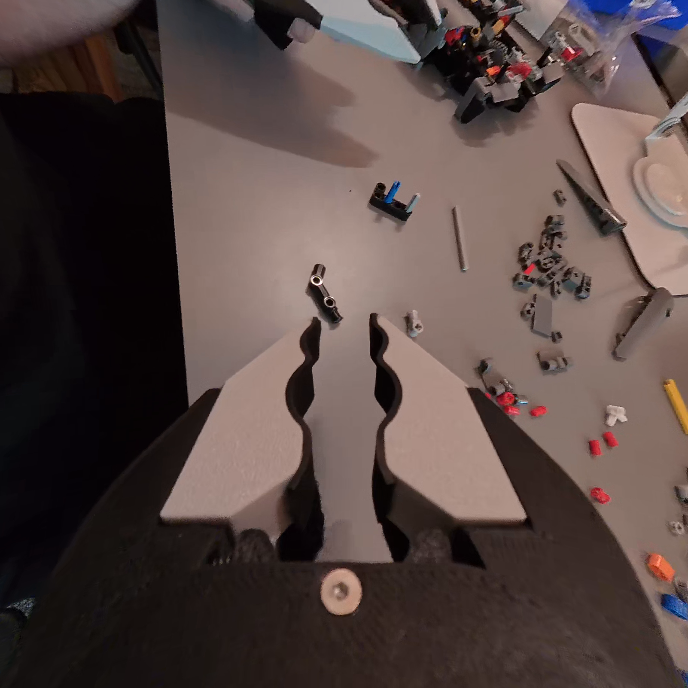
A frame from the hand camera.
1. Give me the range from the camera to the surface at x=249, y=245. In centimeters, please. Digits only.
21.6
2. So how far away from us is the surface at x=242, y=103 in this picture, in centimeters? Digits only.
24.9
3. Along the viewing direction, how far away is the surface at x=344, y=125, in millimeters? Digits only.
272
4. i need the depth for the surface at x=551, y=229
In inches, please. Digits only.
11.6
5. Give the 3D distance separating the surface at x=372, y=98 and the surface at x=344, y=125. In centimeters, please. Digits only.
4.5
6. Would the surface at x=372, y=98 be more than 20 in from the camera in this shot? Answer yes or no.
No.
